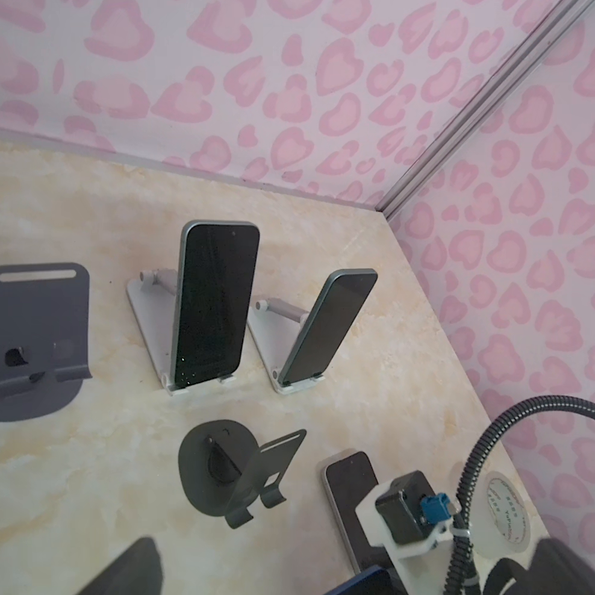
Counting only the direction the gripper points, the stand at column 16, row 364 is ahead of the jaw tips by 0.173m.
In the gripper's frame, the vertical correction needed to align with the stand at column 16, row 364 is 0.056m down.
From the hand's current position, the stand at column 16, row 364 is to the left.
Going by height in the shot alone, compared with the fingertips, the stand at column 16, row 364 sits higher.
